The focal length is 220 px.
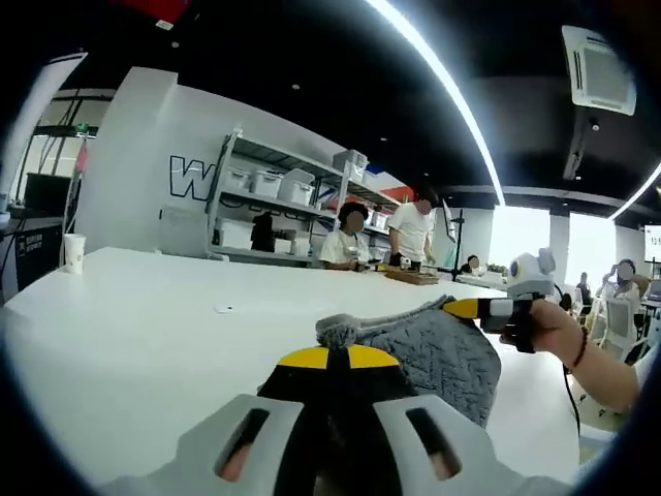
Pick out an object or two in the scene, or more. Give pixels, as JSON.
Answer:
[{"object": "grey textured towel", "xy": [440, 357]}, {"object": "white table", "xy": [134, 331]}, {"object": "paper cup", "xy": [72, 251]}]

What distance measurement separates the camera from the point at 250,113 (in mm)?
2344

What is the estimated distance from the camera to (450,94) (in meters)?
1.53

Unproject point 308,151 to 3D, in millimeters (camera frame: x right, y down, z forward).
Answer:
(-388, -1448, 3041)

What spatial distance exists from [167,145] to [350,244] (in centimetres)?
231.2

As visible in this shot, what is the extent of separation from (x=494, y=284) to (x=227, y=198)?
3.64 meters

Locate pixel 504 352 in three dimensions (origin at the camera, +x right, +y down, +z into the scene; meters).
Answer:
(0.353, 0.217, 0.310)

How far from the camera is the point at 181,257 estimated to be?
30.58 inches

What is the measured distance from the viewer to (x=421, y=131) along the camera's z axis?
2.92 m

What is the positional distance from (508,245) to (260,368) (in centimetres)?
595.8

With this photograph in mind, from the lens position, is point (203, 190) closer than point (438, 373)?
No

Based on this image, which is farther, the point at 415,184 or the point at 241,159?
the point at 415,184

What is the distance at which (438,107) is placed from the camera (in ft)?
7.42

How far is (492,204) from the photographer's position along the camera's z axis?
14.851ft

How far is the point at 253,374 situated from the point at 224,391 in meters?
0.05

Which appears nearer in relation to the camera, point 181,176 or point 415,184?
point 181,176

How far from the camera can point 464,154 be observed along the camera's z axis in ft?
10.69

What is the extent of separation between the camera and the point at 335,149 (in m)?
3.41
